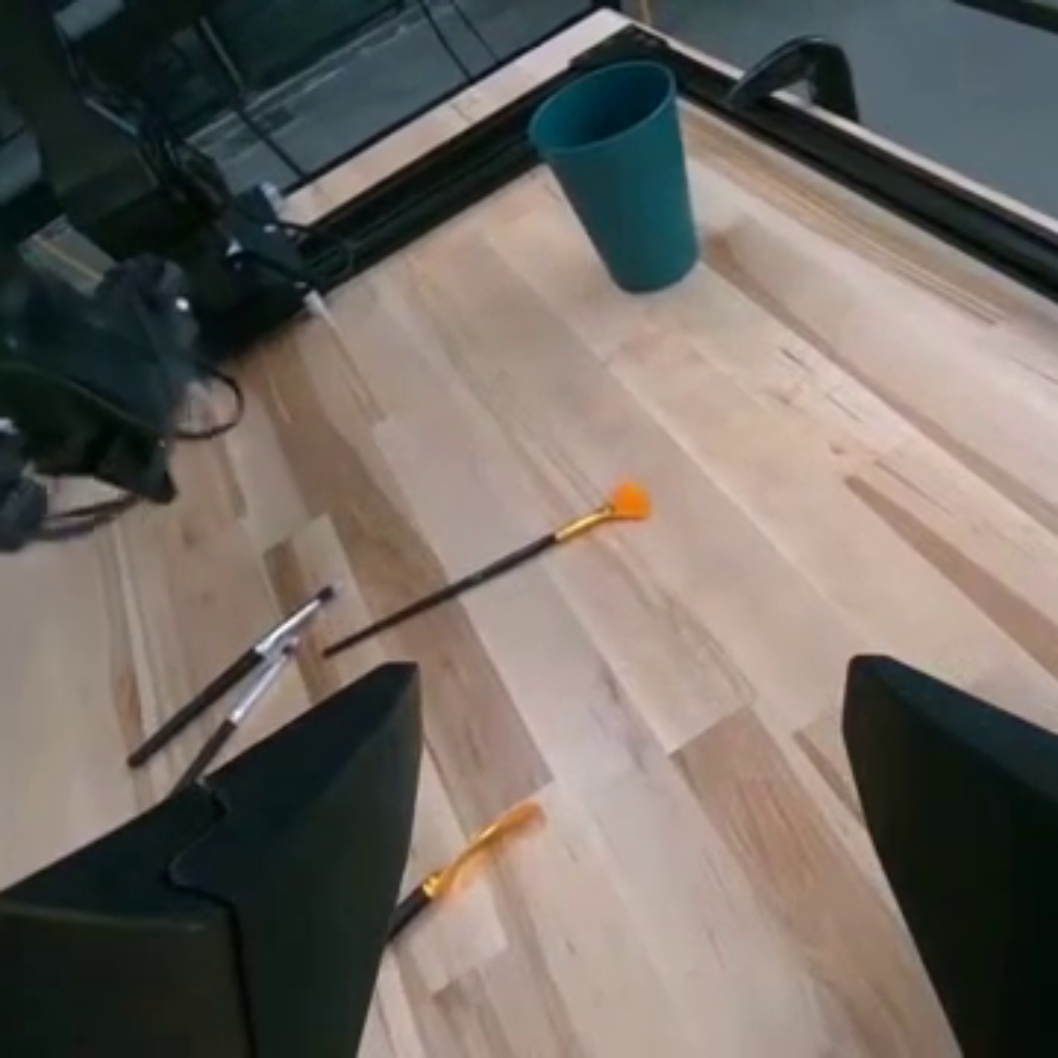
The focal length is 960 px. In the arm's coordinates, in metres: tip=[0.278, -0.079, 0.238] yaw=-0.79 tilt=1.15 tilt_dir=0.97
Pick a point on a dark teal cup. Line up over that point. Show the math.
Dark teal cup: at (630, 136)
Going straight down, the gripper lands: below the image
Gap right in the image ~ -0.026 m
Gap up in the image ~ 0.416 m
Image right, in the arm's axes = (cos(yaw), sin(yaw)) = (cos(-0.79), sin(-0.79)) = (0.704, -0.710)
Image up, in the arm's axes = (-sin(yaw), cos(yaw)) = (0.710, 0.704)
Move = gap right * image right + gap up * image up = -0.026 * (0.704, -0.710) + 0.416 * (0.710, 0.704) = (0.277, 0.311) m
Target = tip + move = (0.278, -0.079) + (0.277, 0.311) = (0.555, 0.232) m
Distance to move = sqrt(0.277**2 + 0.311**2) = 0.416 m
Lined up already (within 0.02 m)? 0.416 >= 0.02, so no
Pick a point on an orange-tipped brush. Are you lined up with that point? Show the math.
Orange-tipped brush: at (630, 504)
Going straight down, the gripper lands: below the image
Gap right in the image ~ -0.071 m
Gap up in the image ~ 0.268 m
Image right, in the arm's axes = (cos(yaw), sin(yaw)) = (cos(-0.79), sin(-0.79)) = (0.704, -0.710)
Image up, in the arm's axes = (-sin(yaw), cos(yaw)) = (0.710, 0.704)
Move = gap right * image right + gap up * image up = -0.071 * (0.704, -0.710) + 0.268 * (0.710, 0.704) = (0.140, 0.239) m
Target = tip + move = (0.278, -0.079) + (0.140, 0.239) = (0.418, 0.160) m
Distance to move = sqrt(0.140**2 + 0.239**2) = 0.277 m
Lined up (within 0.02 m)? 0.277 >= 0.02, so no
